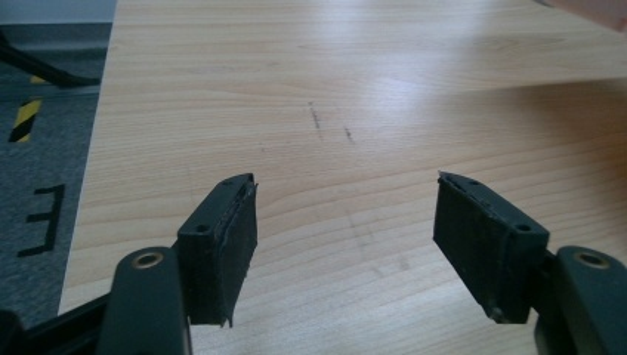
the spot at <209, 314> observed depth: 73 millimeters
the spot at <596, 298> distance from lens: 56 millimeters
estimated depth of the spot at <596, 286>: 58 millimeters
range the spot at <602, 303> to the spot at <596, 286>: 4 millimeters
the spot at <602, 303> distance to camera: 55 millimeters
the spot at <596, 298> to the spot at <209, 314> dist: 76 millimeters
